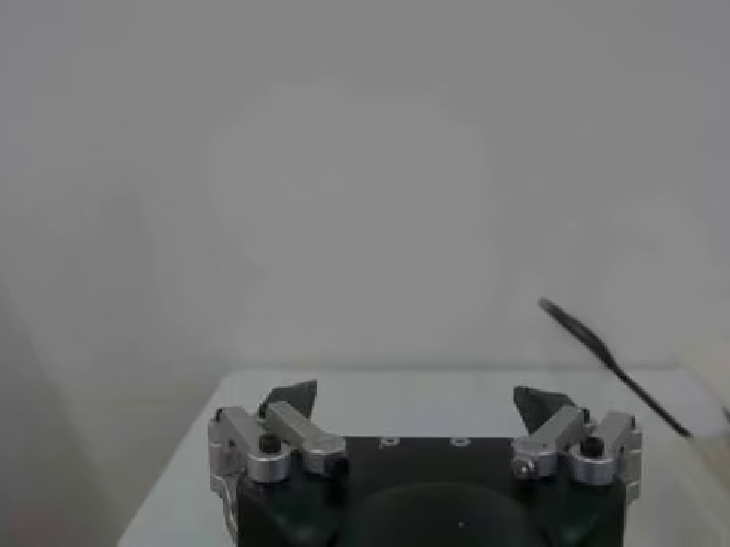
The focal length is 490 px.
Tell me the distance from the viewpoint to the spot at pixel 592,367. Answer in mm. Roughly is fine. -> about 559 millimetres
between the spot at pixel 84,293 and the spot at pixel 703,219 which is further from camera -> the spot at pixel 84,293
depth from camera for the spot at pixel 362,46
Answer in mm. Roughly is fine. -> about 457 millimetres
